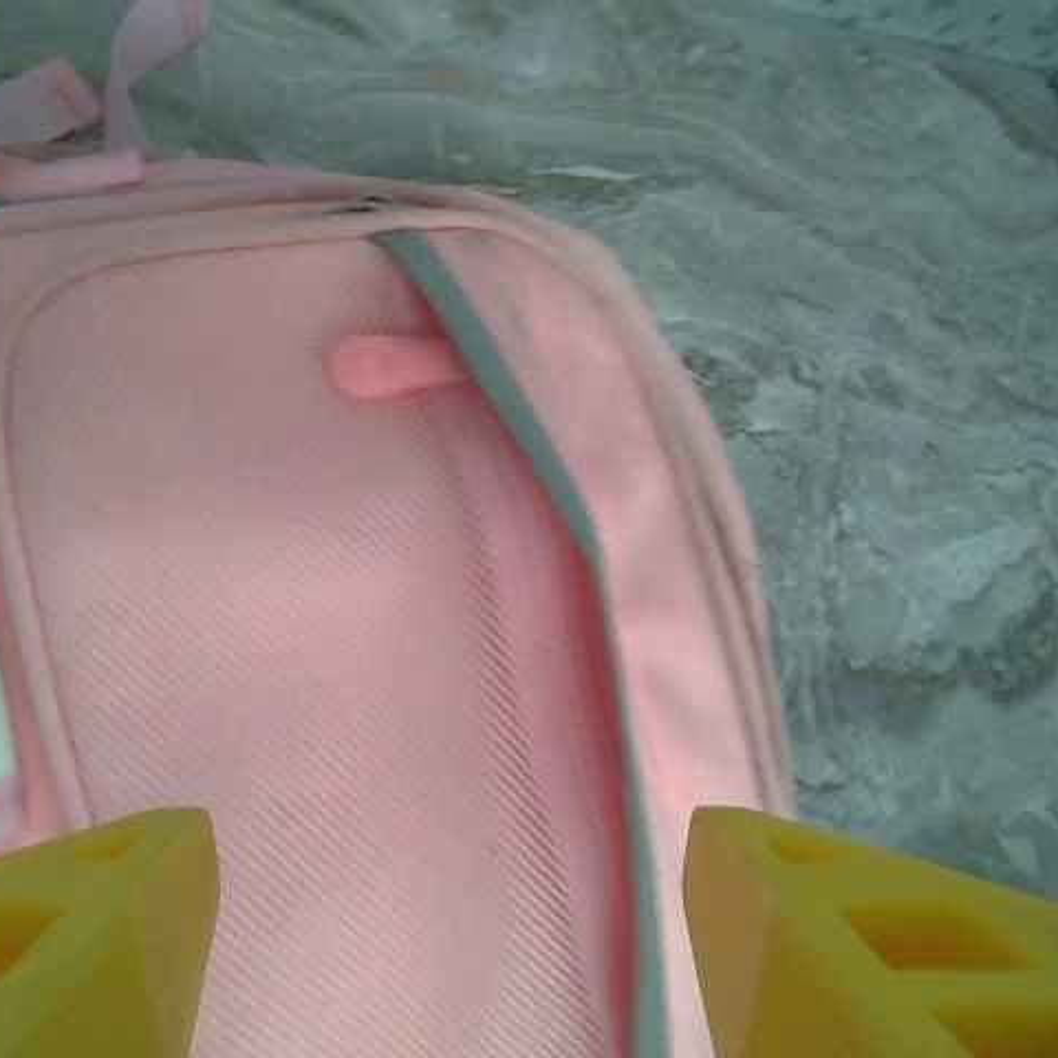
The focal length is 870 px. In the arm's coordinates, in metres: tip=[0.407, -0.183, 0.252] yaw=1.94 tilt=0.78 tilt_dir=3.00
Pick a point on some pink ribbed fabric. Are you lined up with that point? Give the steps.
Pink ribbed fabric: at (296, 662)
Spot straight below the gripper: (254, 790)
Gap right in the picture ≈ 0.008 m
Gap up in the picture ≈ 0.026 m
Picture right, in the arm's axes = (cos(yaw), sin(yaw)) = (cos(1.94), sin(1.94)) = (-0.361, 0.933)
Picture up, in the arm's axes = (-sin(yaw), cos(yaw)) = (-0.933, -0.361)
Move = gap right · picture right + gap up · picture up = 0.008 · (-0.361, 0.933) + 0.026 · (-0.933, -0.361) = (-0.027, -0.002) m
New position = tip + move = (0.407, -0.183) + (-0.027, -0.002) = (0.380, -0.185) m
Distance to move = √((-0.027)² + (-0.002)²) = 0.027 m
Lined up (within 0.02 m)? 0.027 ≥ 0.02, so no
